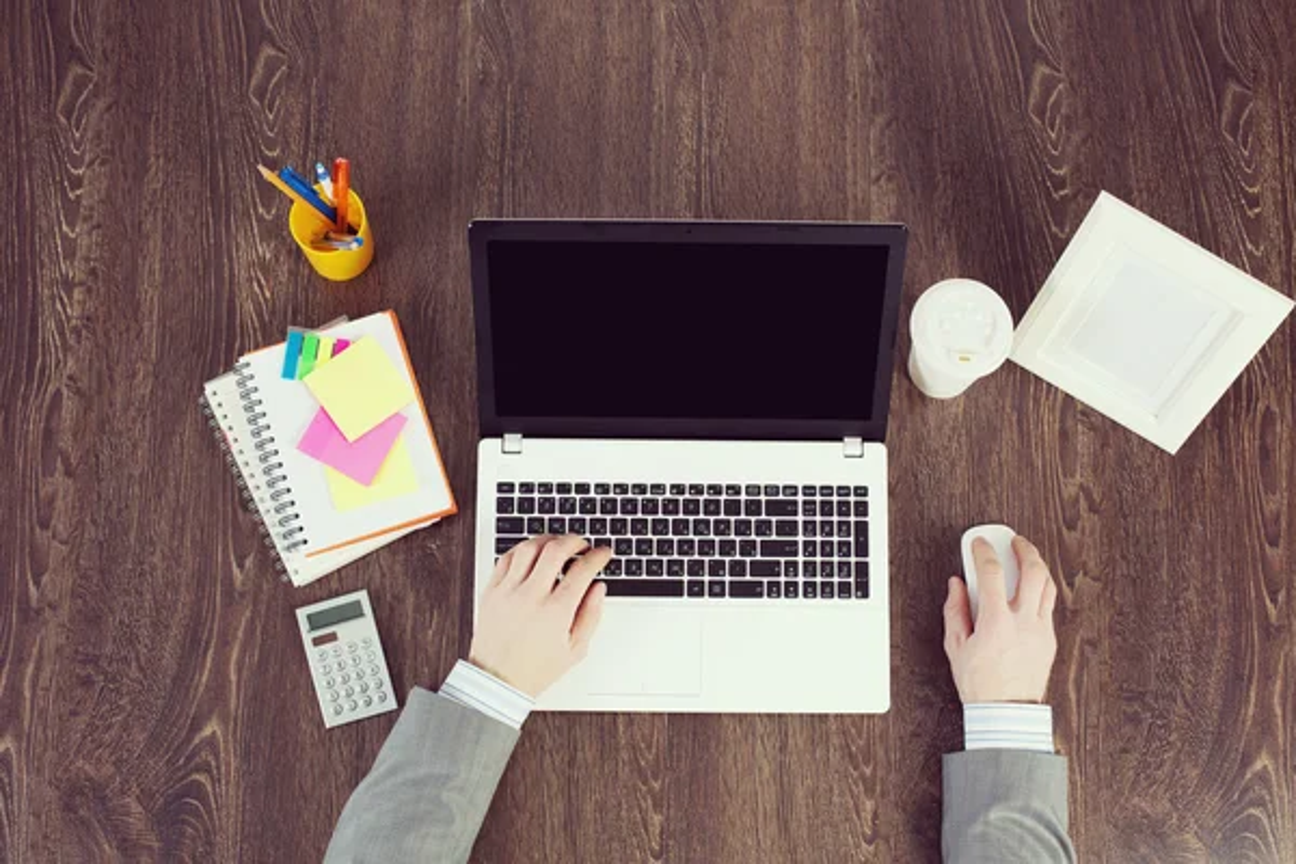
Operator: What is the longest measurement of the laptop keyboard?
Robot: Around 1.1 ft.
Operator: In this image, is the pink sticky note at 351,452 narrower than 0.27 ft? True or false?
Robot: True.
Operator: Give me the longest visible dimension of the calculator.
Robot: Around 0.4 ft.
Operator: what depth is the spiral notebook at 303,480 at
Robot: Around 5.4 ft.
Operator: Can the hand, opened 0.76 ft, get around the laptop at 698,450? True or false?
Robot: False.
